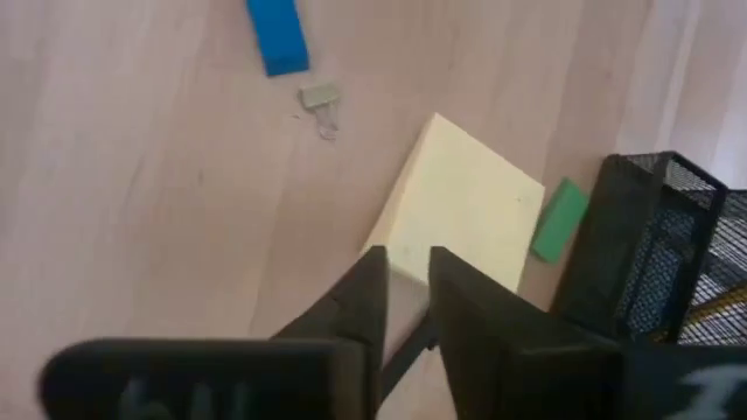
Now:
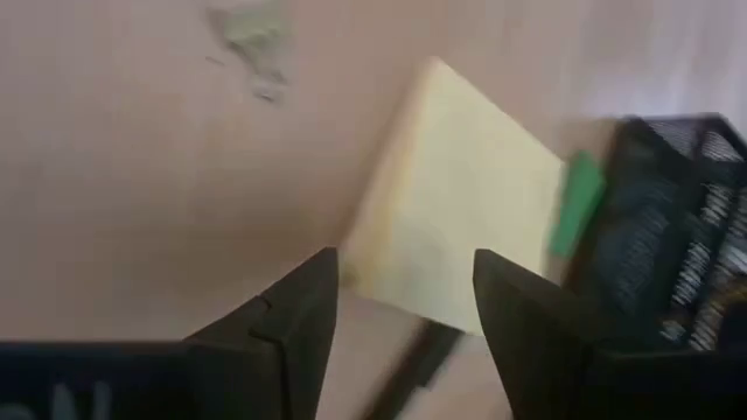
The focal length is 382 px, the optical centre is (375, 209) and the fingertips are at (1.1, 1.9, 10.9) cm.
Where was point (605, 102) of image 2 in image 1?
[587, 142]
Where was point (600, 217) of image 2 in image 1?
[583, 229]
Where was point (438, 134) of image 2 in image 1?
[439, 164]
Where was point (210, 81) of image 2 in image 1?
[295, 129]
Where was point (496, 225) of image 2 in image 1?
[483, 230]
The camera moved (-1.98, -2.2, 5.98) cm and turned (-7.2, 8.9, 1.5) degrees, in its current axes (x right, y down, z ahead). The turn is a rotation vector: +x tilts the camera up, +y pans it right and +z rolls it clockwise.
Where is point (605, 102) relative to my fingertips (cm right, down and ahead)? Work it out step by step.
Match in image 1: (587, 142)
Lens distortion: small
Without the rotation = (587, 142) rotated by (7.2, -8.9, -1.5) degrees = (518, 93)
Parallax in x = 518 - 605 = -87 px
Pixels from centre = 518 - 375 = 143 px
Depth = (focal length * move right - pixels from centre * move ahead) / parallax = (382 * (-1.98) - 143 * 5.98) / (-87) = (-756.36 - 855.14) / (-87) = -1611.5 / (-87) = 18.5 cm
Right of the camera: about 11.3 cm
Down from the camera: about -5.3 cm
Offset = (right, down, depth) - fingertips = (11.3, -5.3, 18.5) - (1.1, 1.9, 10.9) = (10.2, -7.2, 7.6) cm
Between the fingers? no
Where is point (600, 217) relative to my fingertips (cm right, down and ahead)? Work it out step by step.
Match in image 1: (583, 229)
Lens distortion: small
Without the rotation = (583, 229) rotated by (7.2, -8.9, -1.5) degrees = (512, 177)
Parallax in x = 512 - 600 = -88 px
Pixels from centre = 512 - 375 = 137 px
Depth = (focal length * move right - pixels from centre * move ahead) / parallax = (382 * (-1.98) - 137 * 5.98) / (-88) = (-756.36 - 819.26) / (-88) = -1575.62 / (-88) = 17.9 cm
Right of the camera = (x - centre x) * depth / focal length = (600 - 375) * 17.9 / 382 = 10.5 cm
Down from the camera = (y - centre y) * depth / focal length = (217 - 209) * 17.9 / 382 = 0.4 cm
Offset = (right, down, depth) - fingertips = (10.5, 0.4, 17.9) - (1.1, 1.9, 10.9) = (9.4, -1.5, 7.0) cm
Between the fingers? no
